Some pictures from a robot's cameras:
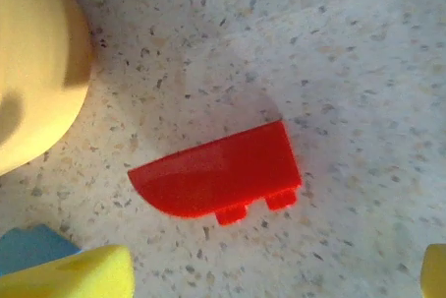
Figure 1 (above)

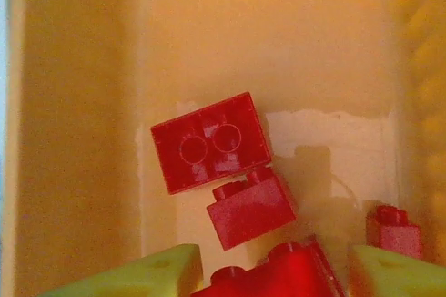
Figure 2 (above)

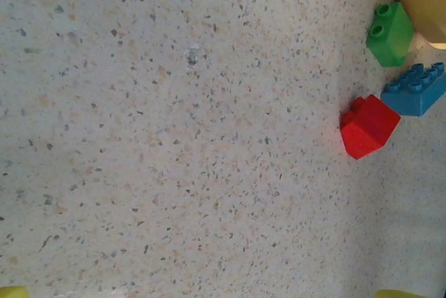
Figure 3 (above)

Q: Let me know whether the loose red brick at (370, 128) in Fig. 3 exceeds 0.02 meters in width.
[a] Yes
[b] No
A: a
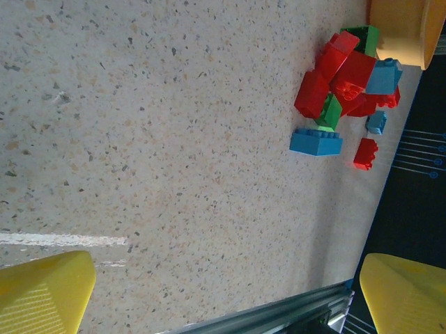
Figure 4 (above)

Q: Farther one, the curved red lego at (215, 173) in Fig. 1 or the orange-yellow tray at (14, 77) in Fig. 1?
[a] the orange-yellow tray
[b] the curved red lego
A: b
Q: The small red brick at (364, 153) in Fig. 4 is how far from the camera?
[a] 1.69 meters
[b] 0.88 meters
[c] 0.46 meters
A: c
